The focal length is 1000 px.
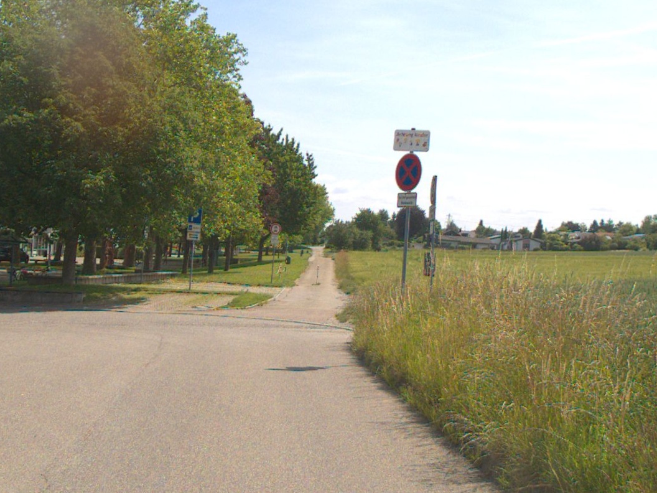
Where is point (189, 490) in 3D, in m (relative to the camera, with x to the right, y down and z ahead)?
(-0.96, 1.61, 6.86)

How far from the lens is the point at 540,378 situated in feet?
24.0

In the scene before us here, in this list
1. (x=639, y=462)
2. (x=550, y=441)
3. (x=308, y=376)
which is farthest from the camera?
(x=308, y=376)

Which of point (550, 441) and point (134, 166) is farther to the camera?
point (134, 166)

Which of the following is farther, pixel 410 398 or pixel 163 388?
pixel 163 388

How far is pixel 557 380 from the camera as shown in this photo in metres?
7.02

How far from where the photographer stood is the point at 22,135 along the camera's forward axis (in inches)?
1438

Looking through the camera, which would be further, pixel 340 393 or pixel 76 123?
pixel 76 123

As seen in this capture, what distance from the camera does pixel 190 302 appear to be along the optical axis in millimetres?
38469

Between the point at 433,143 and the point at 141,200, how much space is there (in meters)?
23.7

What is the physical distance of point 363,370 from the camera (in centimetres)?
1481

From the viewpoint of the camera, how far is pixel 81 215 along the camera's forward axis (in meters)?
38.0

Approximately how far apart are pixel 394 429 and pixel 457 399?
901mm

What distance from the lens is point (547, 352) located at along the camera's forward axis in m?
7.75

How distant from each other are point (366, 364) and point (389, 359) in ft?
7.23

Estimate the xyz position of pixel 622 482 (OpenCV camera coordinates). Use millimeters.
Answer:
(1350, 1034, 4674)

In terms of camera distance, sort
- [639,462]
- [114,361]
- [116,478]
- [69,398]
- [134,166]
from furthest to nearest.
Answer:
[134,166], [114,361], [69,398], [116,478], [639,462]

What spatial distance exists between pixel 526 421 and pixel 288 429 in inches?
120

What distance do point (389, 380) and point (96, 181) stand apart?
76.3 feet

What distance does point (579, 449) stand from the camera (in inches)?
234

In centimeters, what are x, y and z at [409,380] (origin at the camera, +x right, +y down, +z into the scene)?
(100, 157, 1237)

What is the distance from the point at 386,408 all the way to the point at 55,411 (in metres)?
3.56

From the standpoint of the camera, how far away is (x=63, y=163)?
1354 inches
